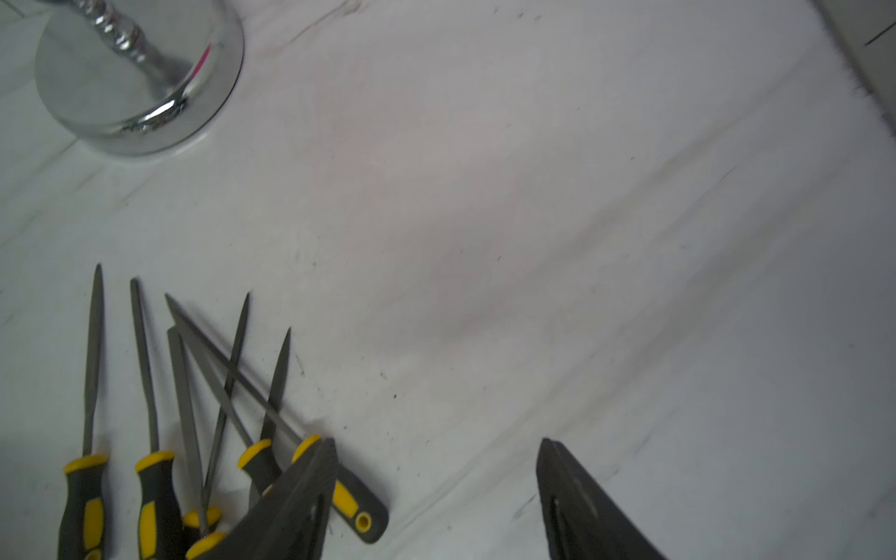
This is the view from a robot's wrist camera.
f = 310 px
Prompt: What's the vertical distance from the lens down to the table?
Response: 0.197 metres.

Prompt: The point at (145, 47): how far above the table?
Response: 0.030 metres.

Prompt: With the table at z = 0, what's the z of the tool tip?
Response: 0.093 metres.

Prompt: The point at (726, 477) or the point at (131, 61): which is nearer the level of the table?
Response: The point at (726, 477).

